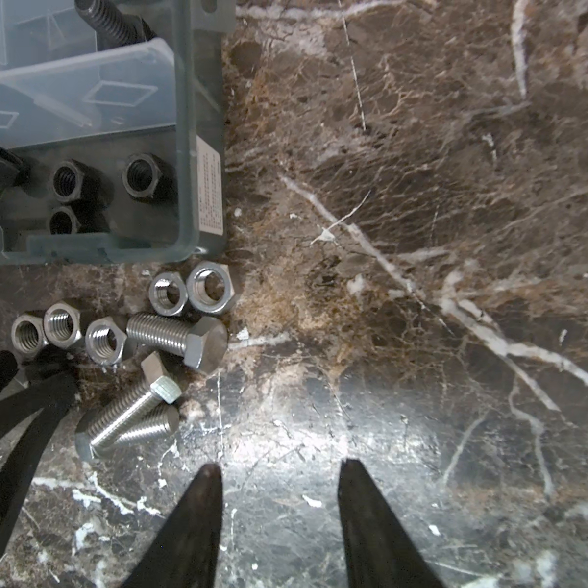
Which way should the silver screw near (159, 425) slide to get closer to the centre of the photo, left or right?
right
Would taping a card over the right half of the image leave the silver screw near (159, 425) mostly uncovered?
yes
